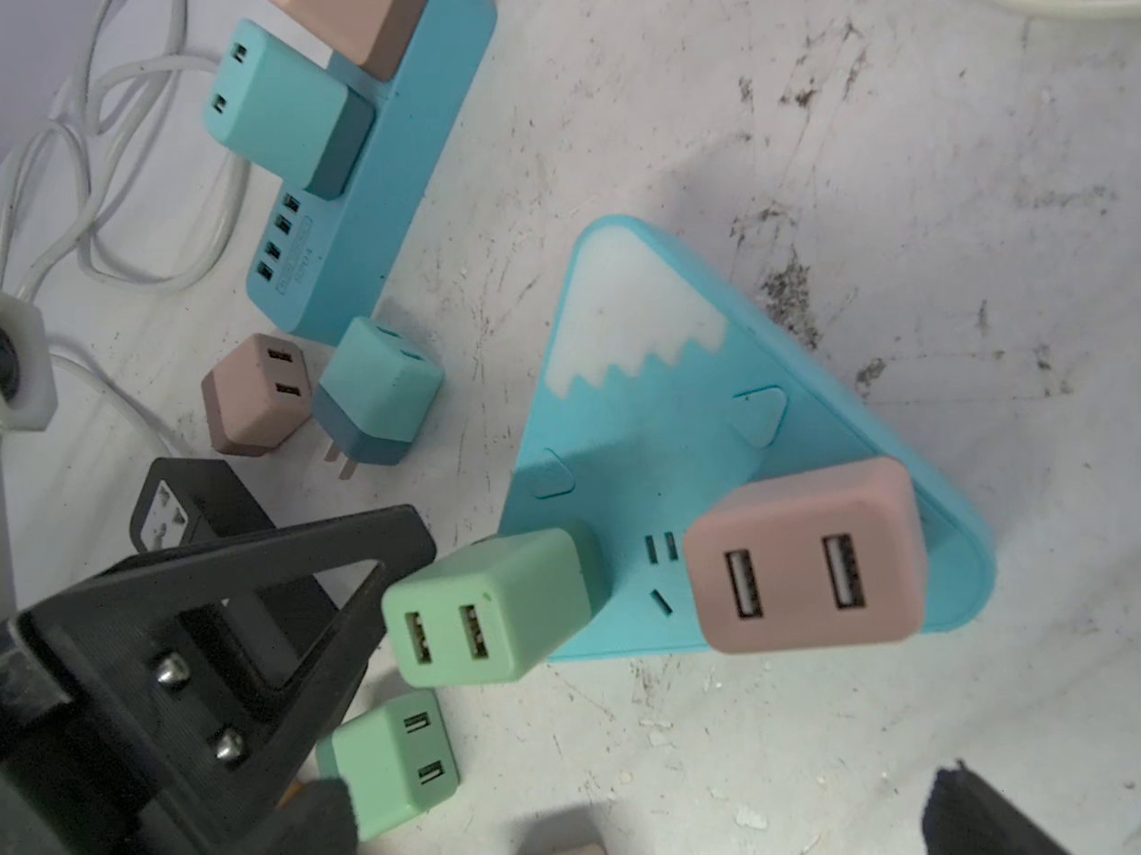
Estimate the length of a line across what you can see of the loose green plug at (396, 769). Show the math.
Actual size: about 4.0 cm
Opposite edges: (366, 712), (420, 814)
Size in pixels = sqrt((420 - 366)^2 + (814 - 712)^2) = 115 px
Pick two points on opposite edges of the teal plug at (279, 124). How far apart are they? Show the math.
Actual size: about 4.1 cm
Opposite edges: (256, 164), (315, 64)
Size in pixels = sqrt((315 - 256)^2 + (164 - 64)^2) = 116 px
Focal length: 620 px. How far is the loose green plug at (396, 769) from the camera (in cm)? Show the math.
Depth = focal length * actual size / size in pixels = 620 * 4.0 / 115 = 21.6 cm
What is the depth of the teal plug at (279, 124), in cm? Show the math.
Depth = focal length * actual size / size in pixels = 620 * 4.1 / 116 = 21.9 cm
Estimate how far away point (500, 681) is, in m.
0.143
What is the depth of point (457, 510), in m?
0.256
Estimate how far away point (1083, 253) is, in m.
0.160
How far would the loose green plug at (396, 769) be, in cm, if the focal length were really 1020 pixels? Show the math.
Depth = focal length * actual size / size in pixels = 1020 * 4.0 / 115 = 35.5 cm
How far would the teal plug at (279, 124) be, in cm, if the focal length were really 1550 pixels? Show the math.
Depth = focal length * actual size / size in pixels = 1550 * 4.1 / 116 = 54.8 cm
